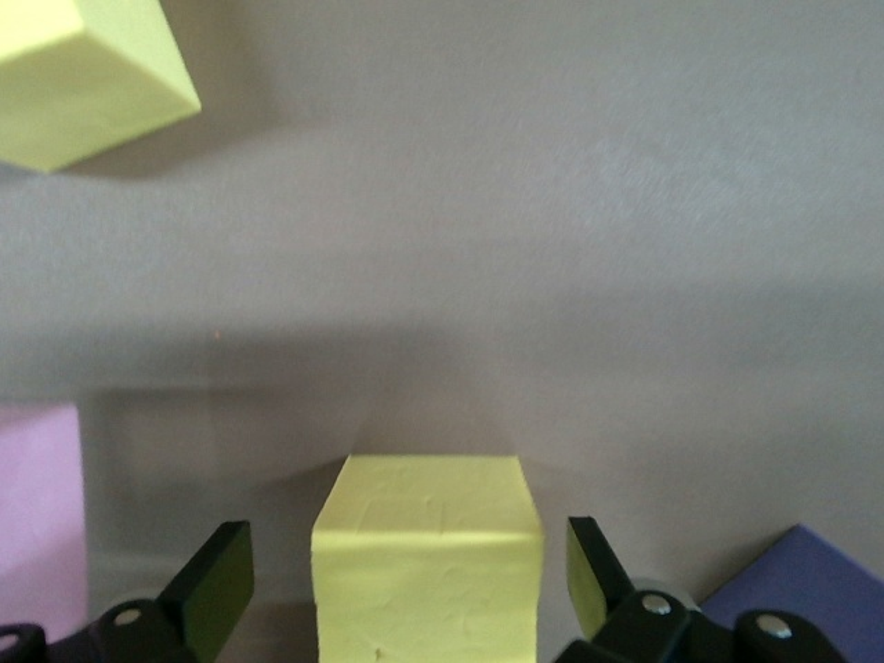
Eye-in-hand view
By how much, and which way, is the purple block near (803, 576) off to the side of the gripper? right: 13.4 centimeters
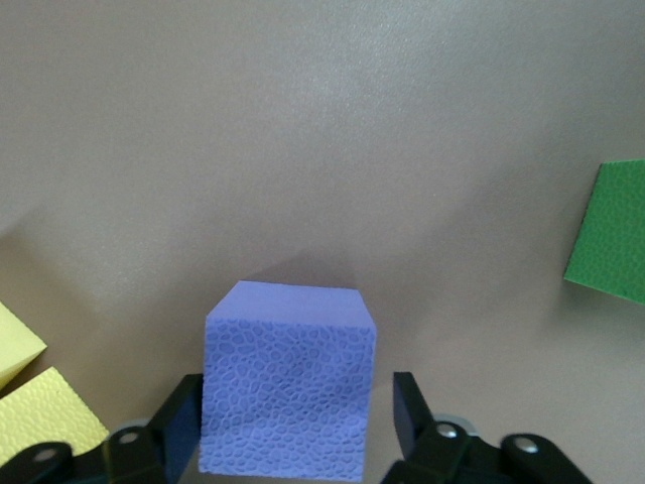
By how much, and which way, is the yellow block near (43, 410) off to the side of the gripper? left: 12.1 centimeters
